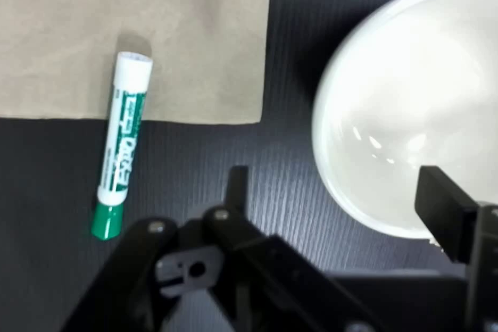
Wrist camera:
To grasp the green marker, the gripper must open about 0.016 m.
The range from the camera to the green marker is 0.204 m.
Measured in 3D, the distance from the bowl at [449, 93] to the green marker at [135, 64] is 0.187 m.
